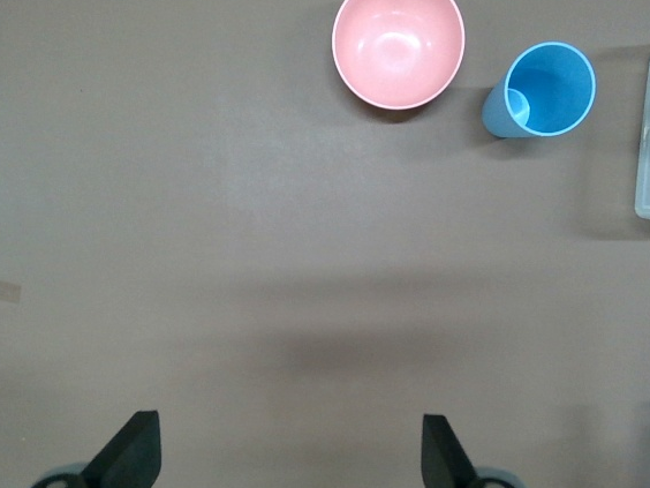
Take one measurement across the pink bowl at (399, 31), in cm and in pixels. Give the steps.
True size ≈ 13.5 cm
Edge pixels: (332, 46), (463, 46)
Apparent size = 463 - 332 = 131 px
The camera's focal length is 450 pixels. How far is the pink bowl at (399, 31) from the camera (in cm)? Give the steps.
Depth = focal length · true size / apparent size = 450 · 13.5 / 131 = 46.4 cm
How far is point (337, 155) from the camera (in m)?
0.520
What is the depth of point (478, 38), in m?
0.501
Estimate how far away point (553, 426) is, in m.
0.555
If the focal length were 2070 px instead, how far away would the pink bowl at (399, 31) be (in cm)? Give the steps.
Depth = focal length · true size / apparent size = 2070 · 13.5 / 131 = 213.3 cm
